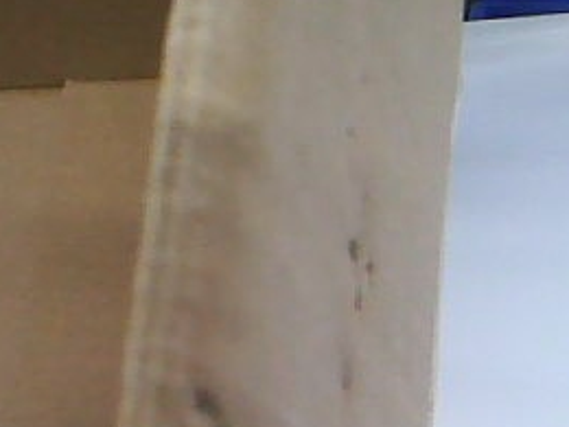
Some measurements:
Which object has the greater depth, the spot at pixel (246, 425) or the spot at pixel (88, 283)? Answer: spot at pixel (88, 283)
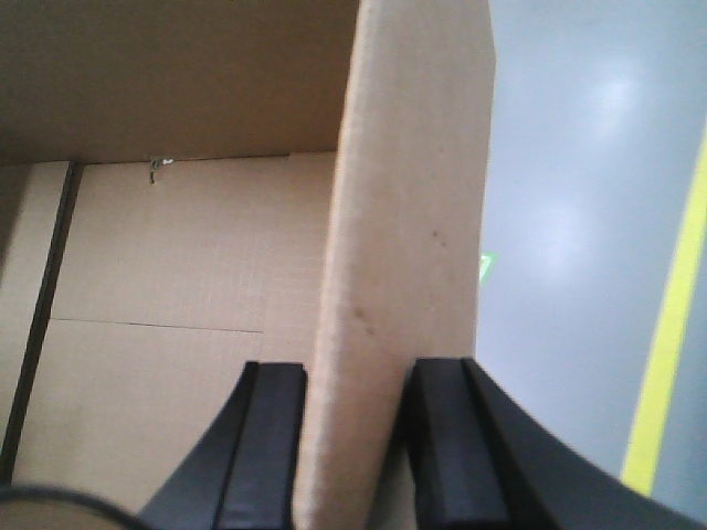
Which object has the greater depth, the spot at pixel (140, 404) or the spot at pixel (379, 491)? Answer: spot at pixel (140, 404)
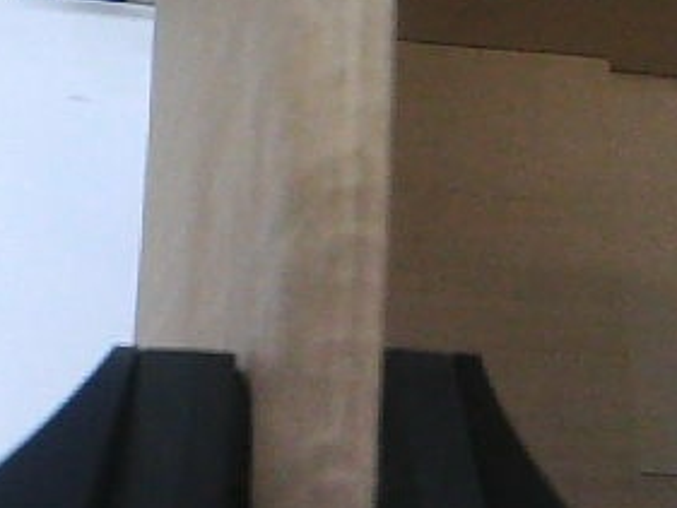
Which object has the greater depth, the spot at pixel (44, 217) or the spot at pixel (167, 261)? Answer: spot at pixel (44, 217)
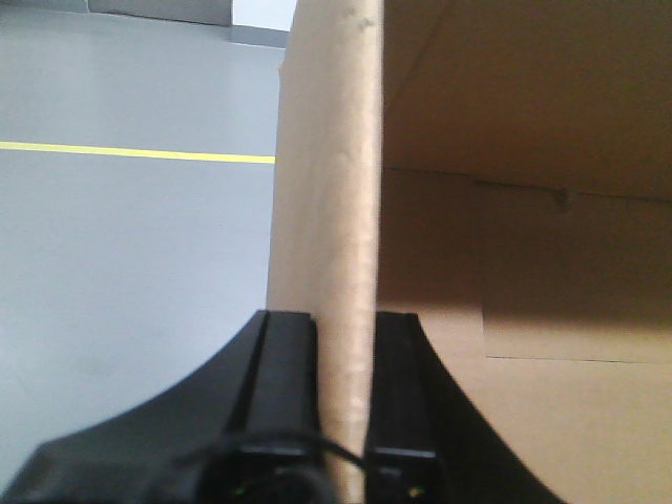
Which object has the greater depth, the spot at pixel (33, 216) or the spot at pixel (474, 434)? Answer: spot at pixel (33, 216)
